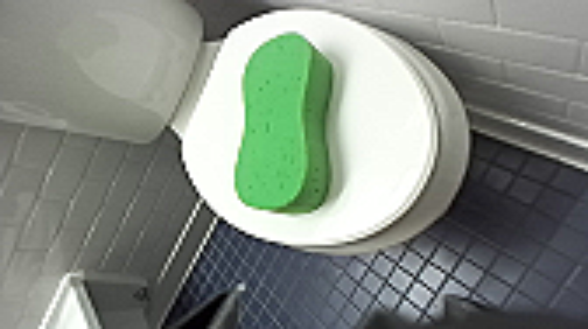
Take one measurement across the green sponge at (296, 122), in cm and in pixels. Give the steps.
Real span ≈ 10.3 cm
Opposite edges: (248, 121), (325, 123)
Span in pixels = √((325 - 248)² + (123 - 121)²) = 77 px
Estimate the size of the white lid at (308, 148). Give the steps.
Real span ≈ 31.9 cm
Opposite edges: (271, 238), (361, 25)
Span in pixels = √((361 - 271)² + (238 - 25)²) = 231 px
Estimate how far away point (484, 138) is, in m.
0.710
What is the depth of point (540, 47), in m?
0.352
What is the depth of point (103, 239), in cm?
95.2
